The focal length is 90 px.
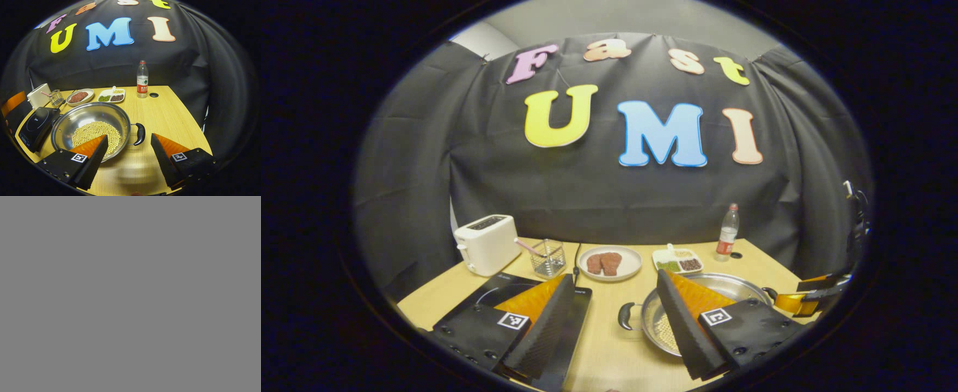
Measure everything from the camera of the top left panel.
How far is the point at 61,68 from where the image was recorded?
0.564m

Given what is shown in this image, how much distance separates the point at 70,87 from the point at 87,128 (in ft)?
2.013

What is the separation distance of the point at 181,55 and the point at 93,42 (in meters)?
0.647

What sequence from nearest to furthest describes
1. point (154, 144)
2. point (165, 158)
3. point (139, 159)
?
point (165, 158), point (154, 144), point (139, 159)

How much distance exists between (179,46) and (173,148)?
2.202 feet

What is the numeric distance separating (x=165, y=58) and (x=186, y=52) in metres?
0.182

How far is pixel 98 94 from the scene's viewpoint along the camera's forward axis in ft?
1.828

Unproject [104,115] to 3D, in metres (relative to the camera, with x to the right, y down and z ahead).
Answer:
(-0.096, 0.077, 0.310)

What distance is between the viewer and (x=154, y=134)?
13.5 cm

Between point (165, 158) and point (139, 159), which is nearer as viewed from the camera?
point (165, 158)

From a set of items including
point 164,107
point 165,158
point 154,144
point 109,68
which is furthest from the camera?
point 109,68

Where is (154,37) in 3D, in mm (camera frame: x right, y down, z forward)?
(165, -467, 437)

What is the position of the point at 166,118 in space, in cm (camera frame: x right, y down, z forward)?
(15.1, 9.6, 32.7)

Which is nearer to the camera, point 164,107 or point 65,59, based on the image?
point 164,107

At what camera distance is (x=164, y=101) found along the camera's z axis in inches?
17.33

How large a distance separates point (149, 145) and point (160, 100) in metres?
0.293

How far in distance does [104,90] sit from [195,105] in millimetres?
763

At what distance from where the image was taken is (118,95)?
1.660 ft

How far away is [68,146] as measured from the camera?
0.186 metres

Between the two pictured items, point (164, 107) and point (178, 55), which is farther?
point (178, 55)

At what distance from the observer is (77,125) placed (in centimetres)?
27.8

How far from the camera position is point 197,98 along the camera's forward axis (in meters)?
0.574

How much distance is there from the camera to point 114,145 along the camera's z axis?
0.215 m
